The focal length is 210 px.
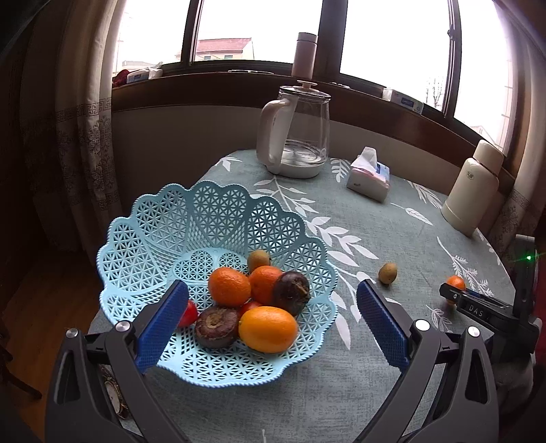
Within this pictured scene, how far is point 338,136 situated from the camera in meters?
0.595

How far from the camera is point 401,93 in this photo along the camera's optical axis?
0.472 metres

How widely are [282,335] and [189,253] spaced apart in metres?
0.143

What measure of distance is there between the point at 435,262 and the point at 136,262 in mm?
432

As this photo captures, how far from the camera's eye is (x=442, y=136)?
507 millimetres

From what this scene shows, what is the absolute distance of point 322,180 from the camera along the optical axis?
45.6 centimetres

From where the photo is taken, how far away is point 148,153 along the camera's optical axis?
701 mm

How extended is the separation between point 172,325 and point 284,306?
0.319 feet

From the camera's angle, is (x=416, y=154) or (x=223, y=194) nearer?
(x=223, y=194)

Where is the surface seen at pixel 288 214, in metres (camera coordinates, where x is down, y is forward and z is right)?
(-0.011, 0.248, 0.021)

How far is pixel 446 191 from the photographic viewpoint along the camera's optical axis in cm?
60.8

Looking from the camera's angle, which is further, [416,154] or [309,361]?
[416,154]

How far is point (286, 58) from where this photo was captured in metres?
0.602

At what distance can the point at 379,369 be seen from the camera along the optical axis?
5.85 inches

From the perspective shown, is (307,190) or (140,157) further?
(140,157)

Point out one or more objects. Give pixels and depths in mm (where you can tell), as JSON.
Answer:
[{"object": "yellow-orange citrus", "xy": [268, 329], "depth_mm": 135}, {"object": "light blue lattice basket", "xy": [218, 201], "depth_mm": 251}, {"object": "kiwi", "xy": [258, 260], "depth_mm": 215}, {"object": "red fruit", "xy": [188, 314]}]

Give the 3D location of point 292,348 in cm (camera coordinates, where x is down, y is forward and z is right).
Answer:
(9.9, 14.6, 1.7)

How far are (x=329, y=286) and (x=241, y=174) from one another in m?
0.287
